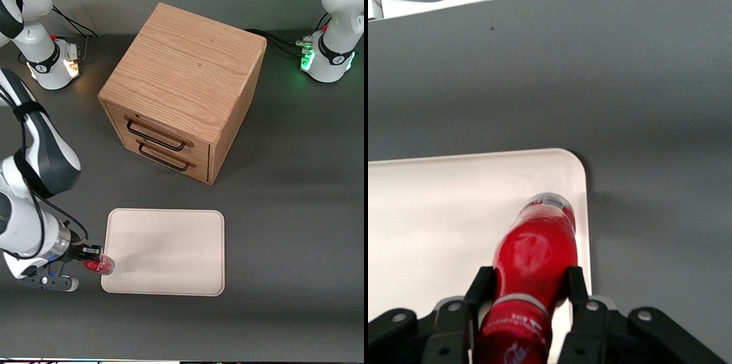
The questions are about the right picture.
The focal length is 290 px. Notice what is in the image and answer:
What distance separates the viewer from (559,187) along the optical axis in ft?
1.134

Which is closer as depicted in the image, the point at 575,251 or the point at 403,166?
the point at 575,251

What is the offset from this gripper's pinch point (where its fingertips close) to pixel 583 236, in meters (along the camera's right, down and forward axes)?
(0.052, 0.011, 0.192)

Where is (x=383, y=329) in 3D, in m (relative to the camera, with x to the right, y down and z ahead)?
(-0.056, 0.050, 0.096)

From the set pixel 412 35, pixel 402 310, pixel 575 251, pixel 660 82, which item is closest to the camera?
pixel 402 310

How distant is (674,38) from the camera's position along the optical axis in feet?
1.058

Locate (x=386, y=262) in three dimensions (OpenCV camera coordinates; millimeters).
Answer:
(-214, 106, 377)

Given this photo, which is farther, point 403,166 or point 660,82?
point 403,166

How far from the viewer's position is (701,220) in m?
0.335

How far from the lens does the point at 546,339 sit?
0.108 meters

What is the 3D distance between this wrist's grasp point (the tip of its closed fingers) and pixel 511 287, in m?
0.027

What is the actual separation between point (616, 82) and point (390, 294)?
39.1cm

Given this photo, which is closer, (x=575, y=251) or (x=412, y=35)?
(x=575, y=251)

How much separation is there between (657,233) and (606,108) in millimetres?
157

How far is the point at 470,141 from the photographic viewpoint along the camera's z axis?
1.161 ft

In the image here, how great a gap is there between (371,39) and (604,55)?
0.288 m

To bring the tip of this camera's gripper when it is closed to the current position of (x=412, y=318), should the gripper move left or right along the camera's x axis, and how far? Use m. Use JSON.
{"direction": "left", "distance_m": 0.037}

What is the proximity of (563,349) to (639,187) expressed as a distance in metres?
0.281

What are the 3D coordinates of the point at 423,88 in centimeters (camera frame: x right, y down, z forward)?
(-15.5, -11.4, 35.5)

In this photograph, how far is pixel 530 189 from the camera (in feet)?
1.147

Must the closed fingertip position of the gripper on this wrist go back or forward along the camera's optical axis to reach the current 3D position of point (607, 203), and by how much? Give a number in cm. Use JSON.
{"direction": "forward", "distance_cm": 18.9}

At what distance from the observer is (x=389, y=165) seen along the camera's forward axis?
0.366m

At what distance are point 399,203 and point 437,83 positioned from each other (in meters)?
0.159

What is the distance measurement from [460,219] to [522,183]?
9.1 centimetres

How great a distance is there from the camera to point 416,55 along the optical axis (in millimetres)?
352

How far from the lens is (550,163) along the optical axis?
0.345 meters

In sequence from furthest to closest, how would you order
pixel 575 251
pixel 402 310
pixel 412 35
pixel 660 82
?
pixel 412 35 → pixel 660 82 → pixel 575 251 → pixel 402 310
